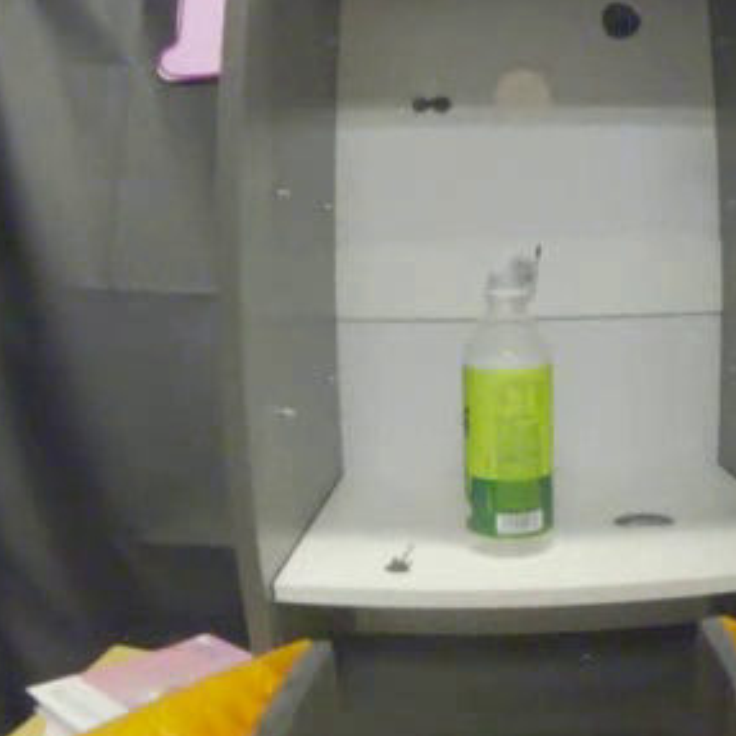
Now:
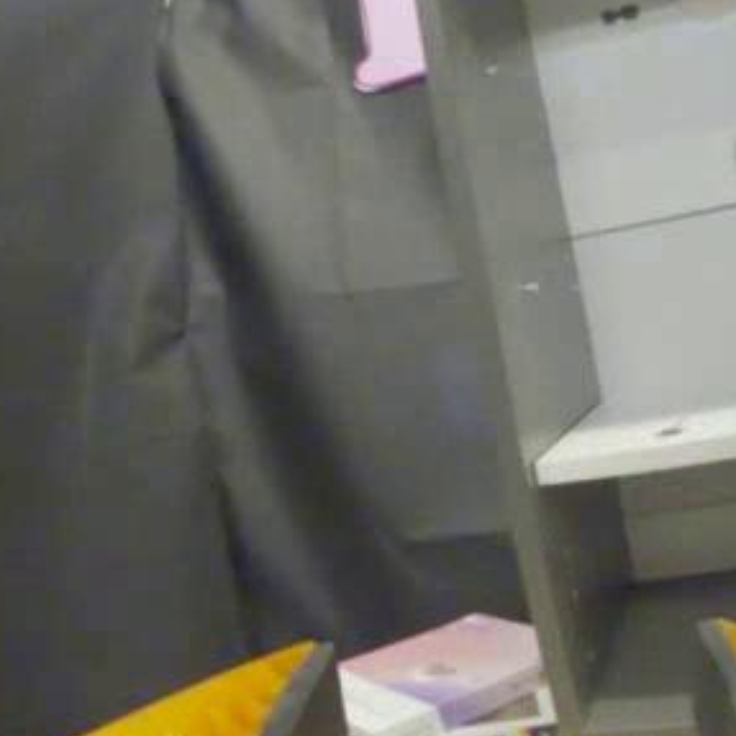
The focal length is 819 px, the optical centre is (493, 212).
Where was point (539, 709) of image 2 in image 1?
hidden
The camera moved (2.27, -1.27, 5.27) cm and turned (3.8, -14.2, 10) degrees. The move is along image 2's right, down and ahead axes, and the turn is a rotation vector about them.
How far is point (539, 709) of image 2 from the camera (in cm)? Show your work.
Match in image 1: hidden, so can't triangulate
Depth by eye ≈ 60.5 cm
